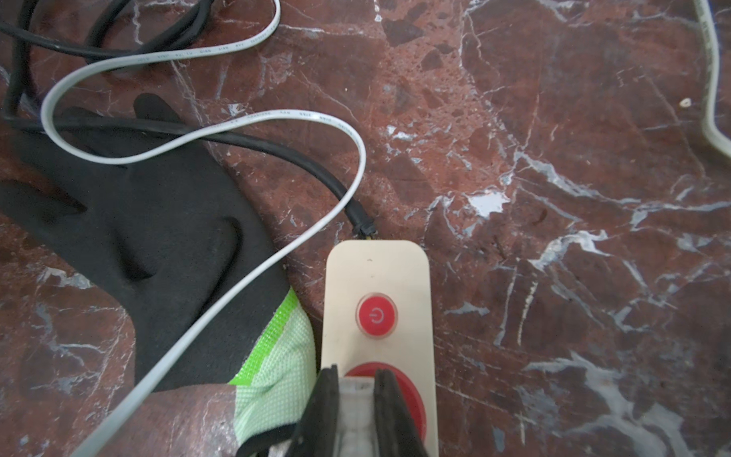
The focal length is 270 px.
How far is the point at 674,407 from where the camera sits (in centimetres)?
12.7

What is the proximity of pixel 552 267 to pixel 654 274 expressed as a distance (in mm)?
47

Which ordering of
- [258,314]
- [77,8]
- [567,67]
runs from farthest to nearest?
[77,8] → [567,67] → [258,314]

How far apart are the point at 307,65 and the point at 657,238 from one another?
22.6 cm

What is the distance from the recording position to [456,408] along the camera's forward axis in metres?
0.130

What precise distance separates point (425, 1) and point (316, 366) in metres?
0.238

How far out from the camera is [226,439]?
13.0 cm

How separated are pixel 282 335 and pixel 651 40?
0.278 meters

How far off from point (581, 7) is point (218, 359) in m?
0.302

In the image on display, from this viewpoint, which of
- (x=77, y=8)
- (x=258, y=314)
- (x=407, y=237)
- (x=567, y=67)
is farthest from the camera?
(x=77, y=8)

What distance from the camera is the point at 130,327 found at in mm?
146

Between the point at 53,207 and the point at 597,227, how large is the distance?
0.305m

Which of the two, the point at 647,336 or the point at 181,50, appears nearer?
the point at 647,336

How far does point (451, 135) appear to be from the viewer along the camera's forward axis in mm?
168

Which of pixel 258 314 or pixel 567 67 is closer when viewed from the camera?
pixel 258 314

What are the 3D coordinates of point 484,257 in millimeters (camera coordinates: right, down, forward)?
(63, 14, 148)

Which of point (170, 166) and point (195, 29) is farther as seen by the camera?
point (195, 29)

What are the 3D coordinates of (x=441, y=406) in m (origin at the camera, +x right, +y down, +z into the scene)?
(0.036, 0.078, 0.130)

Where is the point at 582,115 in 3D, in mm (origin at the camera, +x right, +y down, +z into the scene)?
(130, -63, 167)

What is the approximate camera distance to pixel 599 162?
0.159 m

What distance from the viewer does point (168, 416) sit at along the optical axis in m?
0.134

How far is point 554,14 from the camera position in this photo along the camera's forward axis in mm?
189

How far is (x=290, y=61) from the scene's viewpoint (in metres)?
0.191
